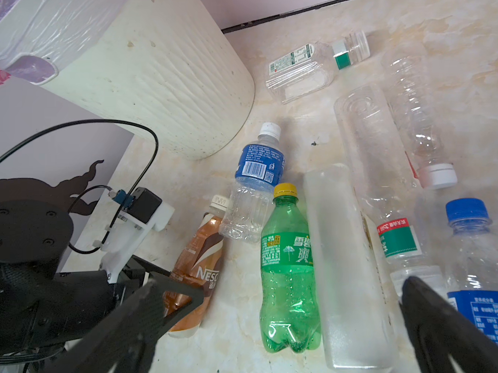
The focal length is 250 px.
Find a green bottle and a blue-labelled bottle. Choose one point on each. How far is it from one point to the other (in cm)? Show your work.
Green bottle: at (290, 318), depth ≈ 23.1 cm
Blue-labelled bottle: at (260, 166), depth ≈ 32.5 cm
Difference in the image plane ≈ 13.4 cm
Depth difference = 32.5 - 23.1 = 9.4 cm
Distance = sqrt(difference in the image plane^2 + depth difference^2) = sqrt(13.4^2 + 9.4^2) = 16.4 cm
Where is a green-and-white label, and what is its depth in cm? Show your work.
Pixel: (300, 56)
Opposite edges: (269, 71), (314, 48)
Span in the image = sqrt((314 - 269)^2 + (71 - 48)^2) = 51 px
Physical span ≈ 7.7 cm
Depth = focal length * physical span / span in the image = 250 * 7.7 / 51 = 37.7 cm
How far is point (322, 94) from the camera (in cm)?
40.3
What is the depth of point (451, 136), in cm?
28.2
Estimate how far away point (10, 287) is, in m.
0.182
